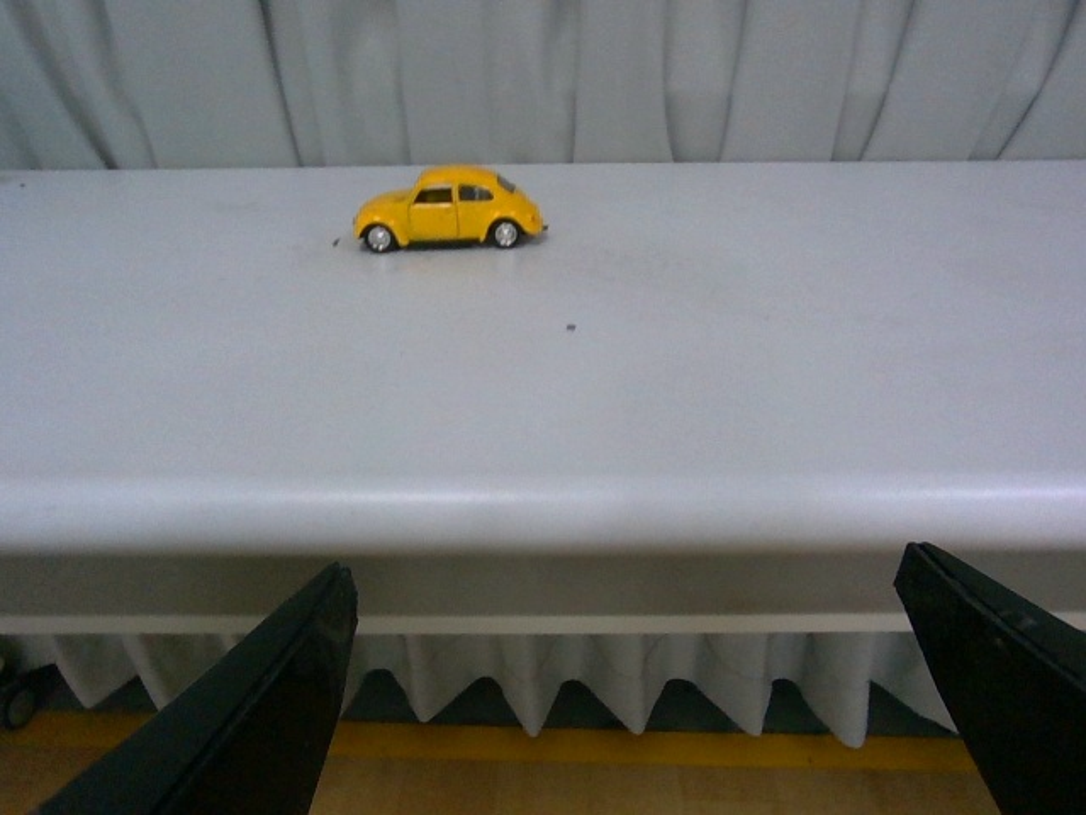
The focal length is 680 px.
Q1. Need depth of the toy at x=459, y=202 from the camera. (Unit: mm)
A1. About 429 mm from the camera.

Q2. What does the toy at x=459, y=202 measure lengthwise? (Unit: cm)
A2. It's about 11.5 cm long.

